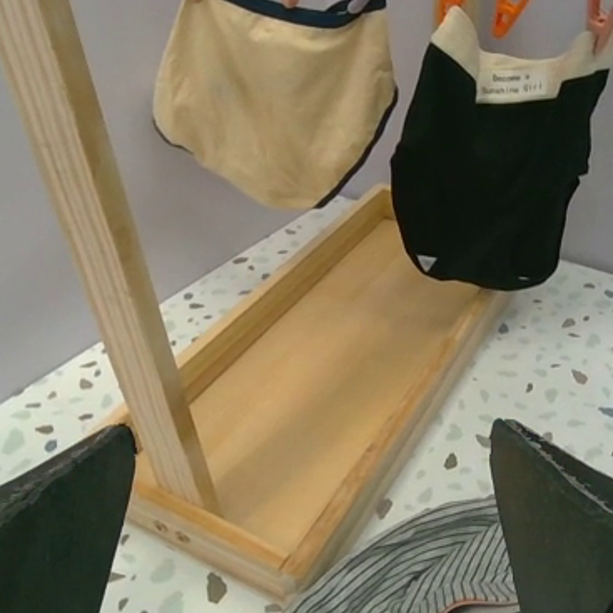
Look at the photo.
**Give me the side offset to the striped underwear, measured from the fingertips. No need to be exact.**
6 cm to the right

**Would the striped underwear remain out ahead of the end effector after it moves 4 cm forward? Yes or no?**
yes

